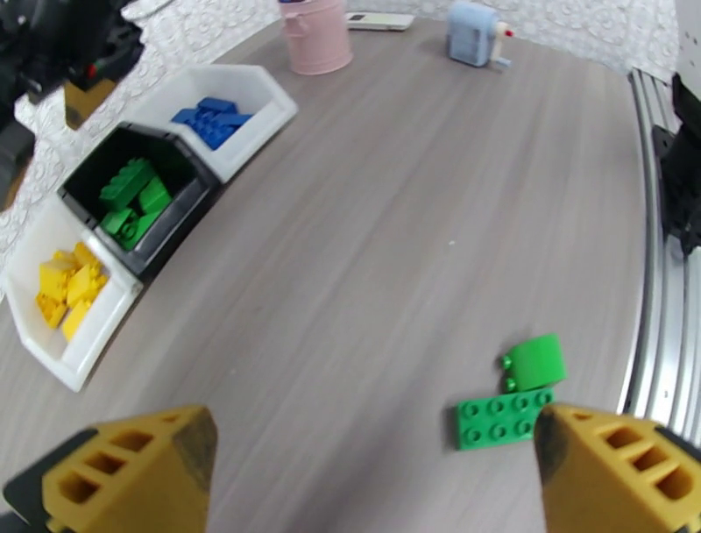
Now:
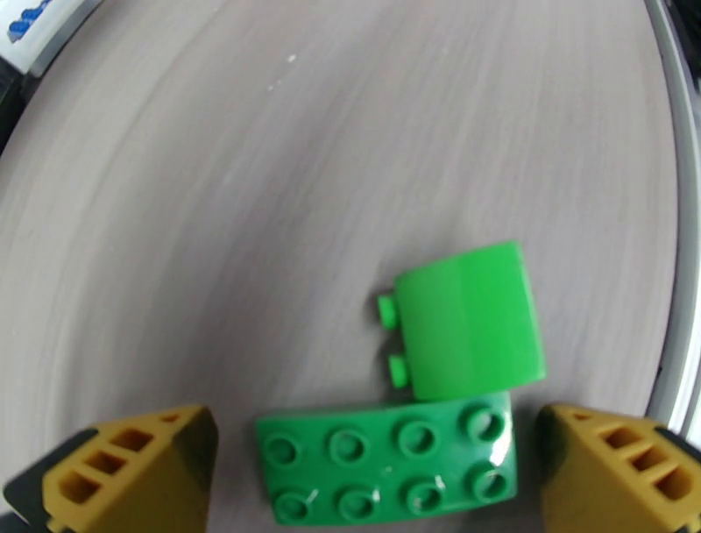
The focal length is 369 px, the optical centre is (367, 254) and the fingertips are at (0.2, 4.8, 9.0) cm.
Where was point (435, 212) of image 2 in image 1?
[522, 322]
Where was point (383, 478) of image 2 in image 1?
[509, 419]
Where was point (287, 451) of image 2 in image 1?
[474, 410]
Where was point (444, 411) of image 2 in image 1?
[531, 394]
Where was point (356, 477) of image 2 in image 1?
[499, 419]
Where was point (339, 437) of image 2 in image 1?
[494, 403]
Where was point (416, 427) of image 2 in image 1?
[521, 399]
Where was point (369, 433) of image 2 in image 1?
[505, 401]
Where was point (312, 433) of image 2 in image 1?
[483, 402]
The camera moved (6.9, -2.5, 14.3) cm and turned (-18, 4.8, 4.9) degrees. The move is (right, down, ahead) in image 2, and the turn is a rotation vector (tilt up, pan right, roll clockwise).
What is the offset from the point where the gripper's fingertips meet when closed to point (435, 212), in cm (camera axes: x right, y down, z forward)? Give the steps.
In image 1: (522, 322)
Lens distortion: too large to triangulate
Depth ≈ 10.9 cm
Right of the camera = (x - centre x) * depth / focal length = (435 - 367) * 10.9 / 369 = 2.0 cm
Down from the camera = (y - centre y) * depth / focal length = (212 - 254) * 10.9 / 369 = -1.2 cm
From the fingertips = (right, down, depth) - fingertips = (2.0, -1.2, 10.9) - (0.2, 4.8, 9.0) = (1.8, -6.0, 1.9) cm
If I closed now, would that point be between the fingertips? no
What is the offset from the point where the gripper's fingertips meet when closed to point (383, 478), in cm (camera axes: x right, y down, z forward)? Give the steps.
In image 1: (509, 419)
Lens distortion: too large to triangulate
Depth ≈ 7.4 cm
Right of the camera ≈ 0.4 cm
Down from the camera ≈ 5.2 cm
From the fingertips = (right, down, depth) - fingertips = (0.4, 5.2, 7.4) - (0.2, 4.8, 9.0) = (0.2, 0.4, -1.6) cm
If I closed now, would that point be between the fingertips? yes
